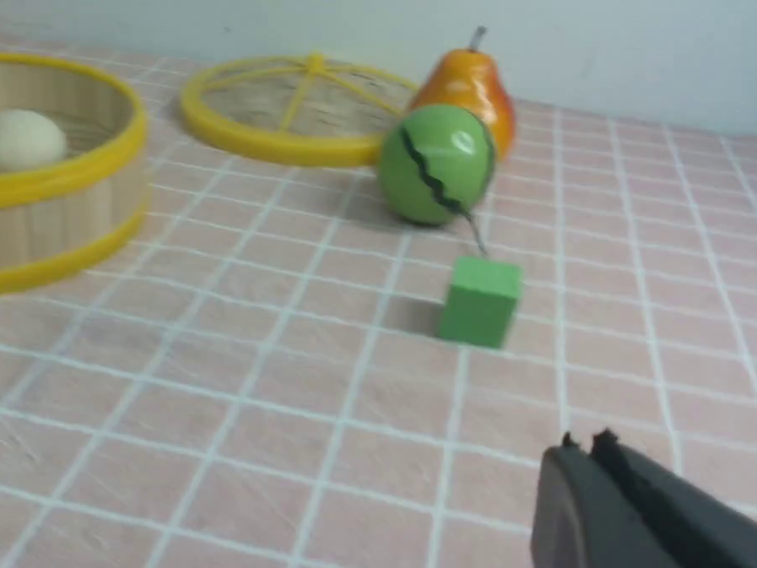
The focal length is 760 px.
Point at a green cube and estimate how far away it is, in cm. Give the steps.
Position in the image: (479, 301)
Opposite edges: (470, 344), (490, 260)
Size in pixels = √((490 − 470)² + (344 − 260)²) = 86 px
Real size ≈ 4.5 cm
Distance from the camera = focal length × real size ÷ size in pixels = 760 × 4.5 ÷ 86 = 39.8 cm
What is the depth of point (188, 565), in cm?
27.5
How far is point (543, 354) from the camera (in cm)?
39.5
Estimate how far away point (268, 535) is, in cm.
28.8
